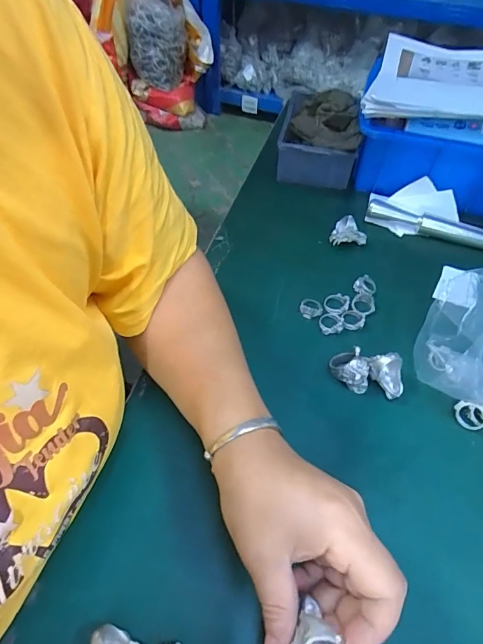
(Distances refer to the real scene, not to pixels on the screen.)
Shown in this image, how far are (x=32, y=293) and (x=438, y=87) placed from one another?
20.96 inches

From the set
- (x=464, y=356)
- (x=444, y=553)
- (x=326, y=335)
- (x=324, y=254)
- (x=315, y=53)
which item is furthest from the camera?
(x=315, y=53)

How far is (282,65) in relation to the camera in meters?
2.21

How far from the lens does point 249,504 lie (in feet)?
0.71

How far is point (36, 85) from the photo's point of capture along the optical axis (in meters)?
0.15

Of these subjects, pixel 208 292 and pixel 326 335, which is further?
pixel 326 335

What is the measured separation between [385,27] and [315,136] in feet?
6.34

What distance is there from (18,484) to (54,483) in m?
0.02

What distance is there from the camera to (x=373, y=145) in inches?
18.15

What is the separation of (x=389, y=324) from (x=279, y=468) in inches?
8.53

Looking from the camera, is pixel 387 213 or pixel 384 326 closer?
pixel 384 326

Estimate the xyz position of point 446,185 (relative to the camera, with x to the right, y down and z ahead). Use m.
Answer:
(0.237, -0.157, 0.470)

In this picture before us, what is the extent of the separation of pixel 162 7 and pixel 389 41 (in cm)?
204.7

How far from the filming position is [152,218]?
0.23m

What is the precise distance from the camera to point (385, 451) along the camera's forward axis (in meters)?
0.32

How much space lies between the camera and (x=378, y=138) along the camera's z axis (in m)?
0.45

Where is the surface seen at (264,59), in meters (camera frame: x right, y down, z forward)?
(0.130, -1.468, 2.275)

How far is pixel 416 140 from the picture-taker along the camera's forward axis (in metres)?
0.44

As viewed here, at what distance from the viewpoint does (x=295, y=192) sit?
0.52 m

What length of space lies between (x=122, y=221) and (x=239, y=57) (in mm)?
2562

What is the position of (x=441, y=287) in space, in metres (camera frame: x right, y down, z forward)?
(0.204, -0.035, 0.414)

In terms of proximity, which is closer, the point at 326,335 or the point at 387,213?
the point at 326,335

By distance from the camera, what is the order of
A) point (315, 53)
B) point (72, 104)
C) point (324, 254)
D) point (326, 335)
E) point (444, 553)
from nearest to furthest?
point (72, 104) < point (444, 553) < point (326, 335) < point (324, 254) < point (315, 53)
